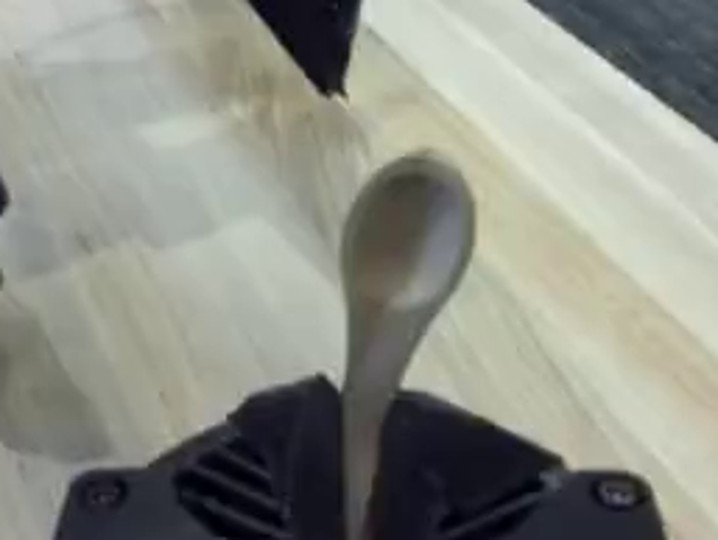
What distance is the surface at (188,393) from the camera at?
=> 32.0cm
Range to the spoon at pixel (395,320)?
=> 18.1cm
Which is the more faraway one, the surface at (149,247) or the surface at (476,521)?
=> The surface at (149,247)
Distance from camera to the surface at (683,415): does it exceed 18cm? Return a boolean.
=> True
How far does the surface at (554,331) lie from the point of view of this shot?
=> 34.5cm
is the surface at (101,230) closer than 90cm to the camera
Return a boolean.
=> True
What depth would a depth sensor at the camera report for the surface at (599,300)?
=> 35.6cm
